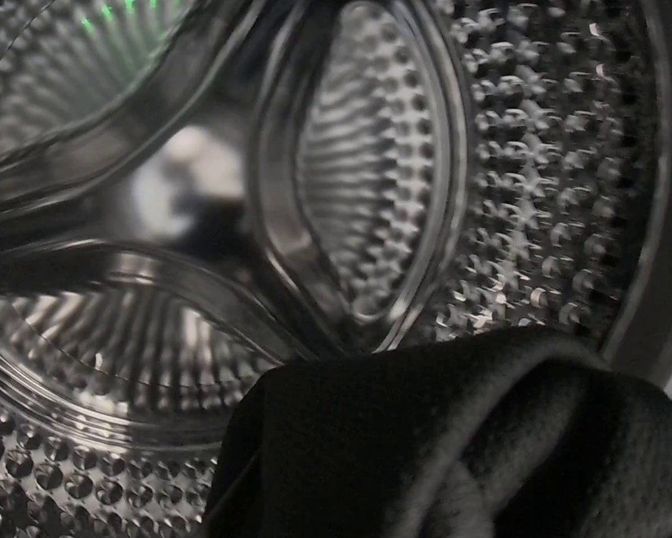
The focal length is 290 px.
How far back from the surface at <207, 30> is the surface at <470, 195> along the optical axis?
Around 14.5 centimeters
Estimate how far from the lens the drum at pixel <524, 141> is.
Around 21.9 centimeters
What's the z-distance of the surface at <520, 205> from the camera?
Around 23.8 centimeters
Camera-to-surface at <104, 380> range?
Around 20.5 centimeters
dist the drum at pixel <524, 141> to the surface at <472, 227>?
Around 9.7 centimeters
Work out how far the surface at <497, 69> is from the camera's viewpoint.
Around 20.6 centimeters
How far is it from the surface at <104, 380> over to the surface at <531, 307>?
Around 39.3 centimeters
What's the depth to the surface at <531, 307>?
Around 23.2 centimeters
